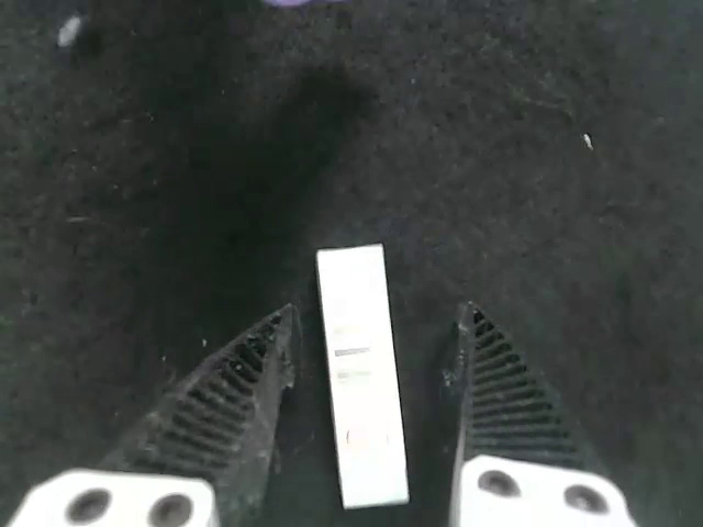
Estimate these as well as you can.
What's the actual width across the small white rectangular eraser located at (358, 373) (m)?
0.017 meters.
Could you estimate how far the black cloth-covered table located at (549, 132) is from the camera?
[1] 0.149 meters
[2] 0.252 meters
[1] 0.149 meters
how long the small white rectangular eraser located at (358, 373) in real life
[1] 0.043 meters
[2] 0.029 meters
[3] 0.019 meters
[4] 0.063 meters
[4] 0.063 meters
